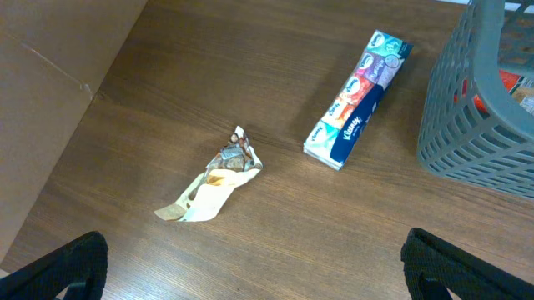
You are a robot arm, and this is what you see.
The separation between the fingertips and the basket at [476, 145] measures 0.301 m.
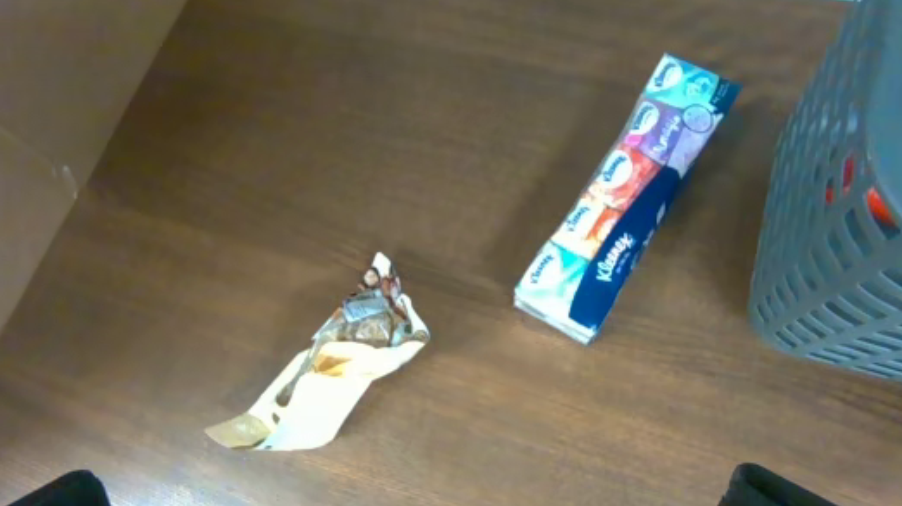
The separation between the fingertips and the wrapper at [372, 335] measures 0.362 m.
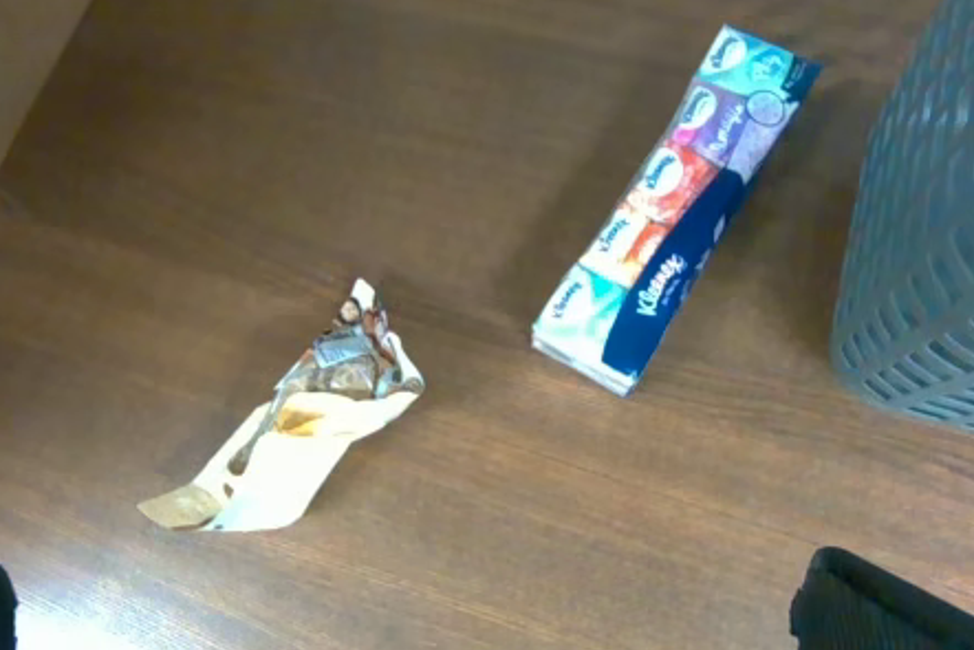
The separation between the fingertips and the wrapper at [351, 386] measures 0.358 m.
